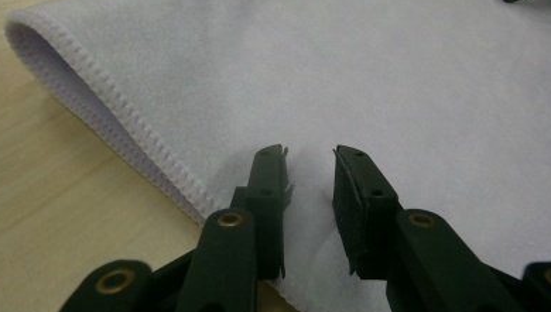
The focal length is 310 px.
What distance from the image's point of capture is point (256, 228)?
7.4 centimetres

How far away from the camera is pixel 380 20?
0.666 ft

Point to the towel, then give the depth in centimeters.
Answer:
(404, 74), 18.3 centimeters

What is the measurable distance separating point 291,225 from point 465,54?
19.7 cm

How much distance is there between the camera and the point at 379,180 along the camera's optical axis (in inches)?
3.18

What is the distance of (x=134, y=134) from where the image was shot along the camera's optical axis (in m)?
0.090

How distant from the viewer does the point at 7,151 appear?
104 mm

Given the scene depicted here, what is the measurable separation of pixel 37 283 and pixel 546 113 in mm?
280

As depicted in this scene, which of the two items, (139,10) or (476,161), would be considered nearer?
(139,10)

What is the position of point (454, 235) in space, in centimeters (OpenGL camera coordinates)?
(3.7, -1.7, -6.3)

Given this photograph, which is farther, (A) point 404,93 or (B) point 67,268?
(A) point 404,93

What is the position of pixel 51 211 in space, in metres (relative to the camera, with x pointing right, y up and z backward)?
(-0.071, -0.018, -0.098)

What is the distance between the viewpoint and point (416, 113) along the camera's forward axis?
0.552 feet

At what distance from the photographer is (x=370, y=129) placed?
150mm

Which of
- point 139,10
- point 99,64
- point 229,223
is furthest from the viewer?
point 139,10

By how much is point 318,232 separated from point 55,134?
0.099 metres

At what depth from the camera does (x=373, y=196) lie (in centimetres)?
7.3

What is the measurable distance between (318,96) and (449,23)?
153mm
